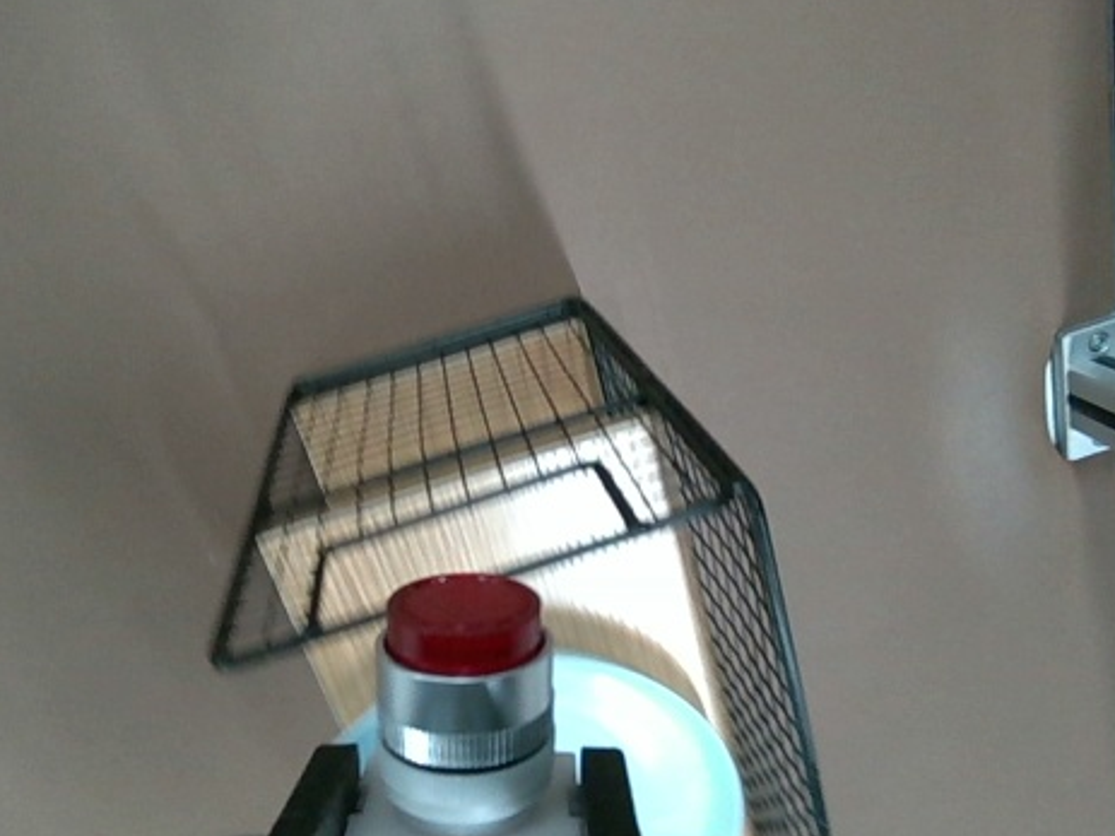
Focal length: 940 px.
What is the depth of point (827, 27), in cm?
44.5
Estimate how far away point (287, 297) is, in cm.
46.0
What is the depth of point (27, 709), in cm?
52.6
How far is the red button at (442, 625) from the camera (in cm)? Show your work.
Real size ≈ 2.3 cm
Edges: (388, 625), (543, 625)
Size in pixels = 543 − 388 = 155 px
Depth = focal length × real size / size in pixels = 940 × 2.3 / 155 = 13.9 cm
